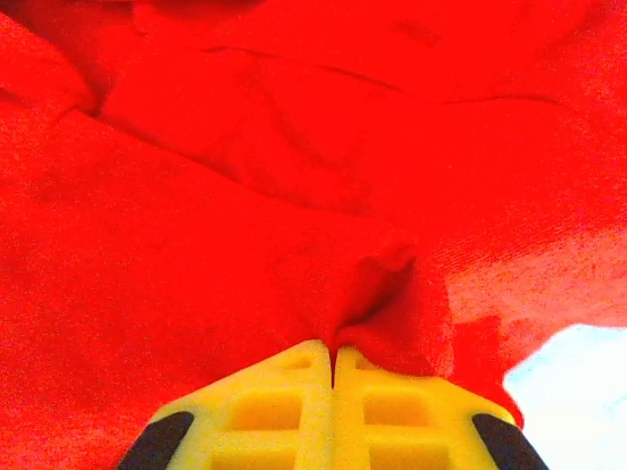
[request] Determine the axial distance between the fingertips and the red cloth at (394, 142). Tell me briefly.
[reply] About 5.8 cm, forward only.
[request] To line the hand up with the red cloth, how far left or right, and how far up or down? Answer in a sentence.
[reply] It needs 1.8 cm to the right and 3.0 cm up.
